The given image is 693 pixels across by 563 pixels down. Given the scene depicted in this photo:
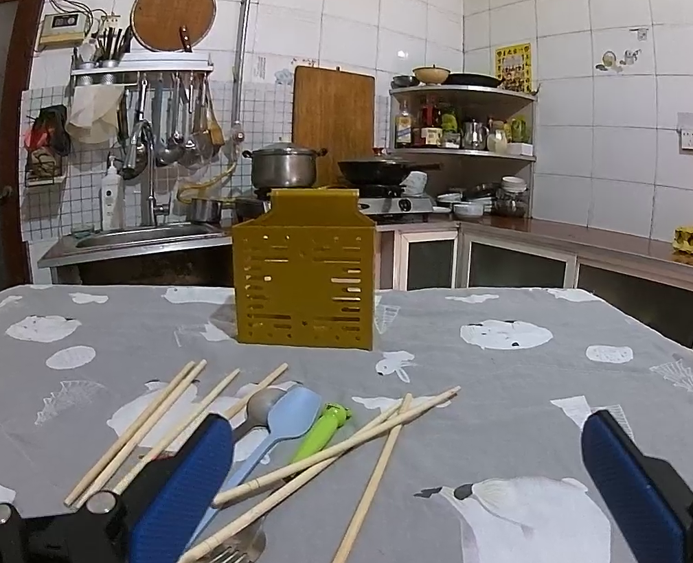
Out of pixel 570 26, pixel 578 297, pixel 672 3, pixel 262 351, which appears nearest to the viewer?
pixel 262 351

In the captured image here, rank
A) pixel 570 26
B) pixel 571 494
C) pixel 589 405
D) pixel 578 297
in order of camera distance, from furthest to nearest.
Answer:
pixel 570 26, pixel 578 297, pixel 589 405, pixel 571 494

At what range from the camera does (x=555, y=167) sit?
72.66 inches

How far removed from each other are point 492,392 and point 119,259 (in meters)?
1.15

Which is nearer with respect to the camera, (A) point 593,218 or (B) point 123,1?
(B) point 123,1

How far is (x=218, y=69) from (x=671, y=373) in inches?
72.60

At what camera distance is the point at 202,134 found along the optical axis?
156.9 centimetres

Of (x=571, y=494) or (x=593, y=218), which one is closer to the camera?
(x=571, y=494)

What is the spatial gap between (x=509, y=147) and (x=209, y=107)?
1408mm

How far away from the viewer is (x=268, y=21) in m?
1.65

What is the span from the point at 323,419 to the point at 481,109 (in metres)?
2.11

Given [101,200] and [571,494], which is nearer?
[571,494]

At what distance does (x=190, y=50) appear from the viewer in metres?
1.50

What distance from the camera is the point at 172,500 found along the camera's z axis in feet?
0.24

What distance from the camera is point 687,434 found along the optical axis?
0.24 meters

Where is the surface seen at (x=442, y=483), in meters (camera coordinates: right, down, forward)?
(0.057, 0.126, 0.236)

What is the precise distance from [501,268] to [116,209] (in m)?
1.52

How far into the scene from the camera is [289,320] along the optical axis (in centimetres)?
45.3

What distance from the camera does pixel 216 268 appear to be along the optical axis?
132.9cm

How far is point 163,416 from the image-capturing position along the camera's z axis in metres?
0.31

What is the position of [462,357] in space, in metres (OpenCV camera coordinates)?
(0.119, 0.079, 0.421)

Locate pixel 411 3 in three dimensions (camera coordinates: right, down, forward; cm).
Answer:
(30.7, -156.3, 198.8)

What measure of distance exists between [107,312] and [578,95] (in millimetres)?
2043
